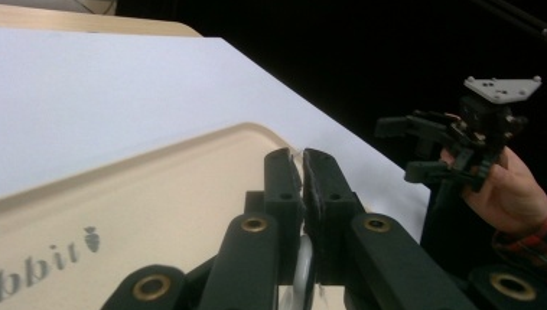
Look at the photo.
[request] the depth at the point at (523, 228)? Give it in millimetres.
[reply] 384 millimetres
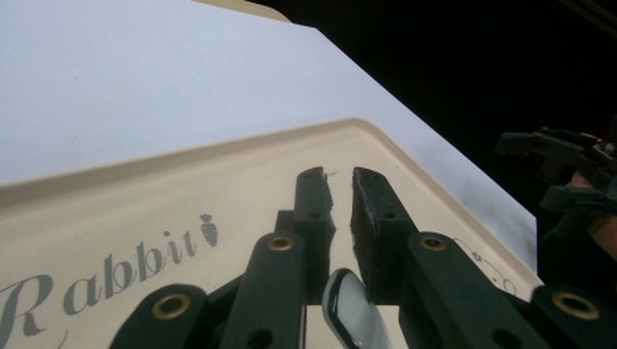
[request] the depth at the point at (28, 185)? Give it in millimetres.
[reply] 127 millimetres
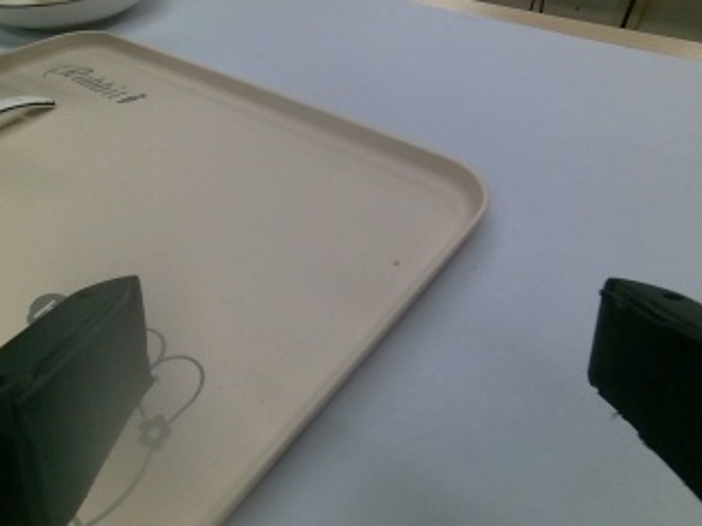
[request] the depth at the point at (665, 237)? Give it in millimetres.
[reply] 226 millimetres
